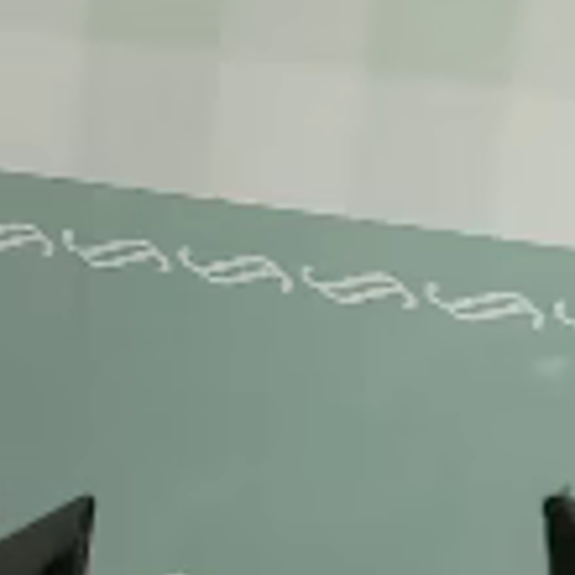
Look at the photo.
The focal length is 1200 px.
(1) quick q: the spot at [39, 457] under 8.2 in from the cam?
[A] Yes [B] No
Solution: B
(2) If I'm looking through this camera, how far away is the spot at [138, 122]?
[A] 8.8 in [B] 3.6 in [C] 13.7 in [D] 5.7 in
Solution: C
(3) Is the spot at [295, 295] more distant from the camera than 6 in?
[A] No [B] Yes
Solution: B
(4) How far is the spot at [509, 457] from me, looking through this camera?
[A] 3.5 in [B] 26.6 in [C] 6.8 in [D] 13.5 in
Solution: D
(5) For this image, determine the depth of the spot at [436, 227].
[A] 37.2 in [B] 13.3 in [C] 22.2 in [D] 62.1 in
Solution: B
(6) Please tell me the depth of the spot at [311, 410] as seen from the camera.
[A] 42.8 in [B] 24.3 in [C] 13.8 in [D] 75.2 in
Solution: C
(7) How much is the distance from the spot at [509, 457] to the spot at [436, 227]?
[A] 3.9 in [B] 2.7 in
Solution: B
